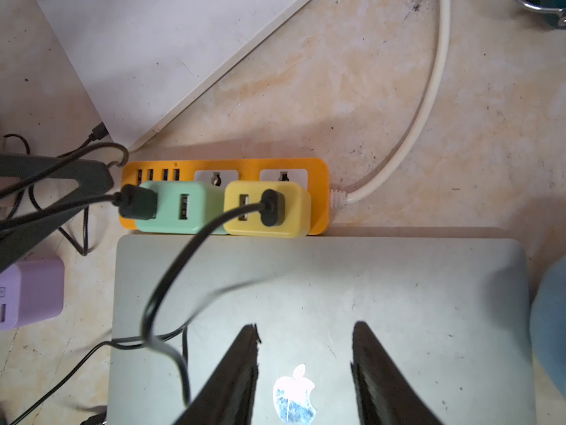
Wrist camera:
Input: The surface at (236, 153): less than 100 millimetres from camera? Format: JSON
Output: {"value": false}
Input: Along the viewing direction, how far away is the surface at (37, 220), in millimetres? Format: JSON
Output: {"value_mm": 141}
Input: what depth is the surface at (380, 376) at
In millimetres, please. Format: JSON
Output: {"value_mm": 69}
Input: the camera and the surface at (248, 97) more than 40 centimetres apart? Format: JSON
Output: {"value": false}
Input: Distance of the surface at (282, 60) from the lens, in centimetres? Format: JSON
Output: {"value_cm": 20.5}
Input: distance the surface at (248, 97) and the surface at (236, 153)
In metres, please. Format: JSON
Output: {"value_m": 0.047}
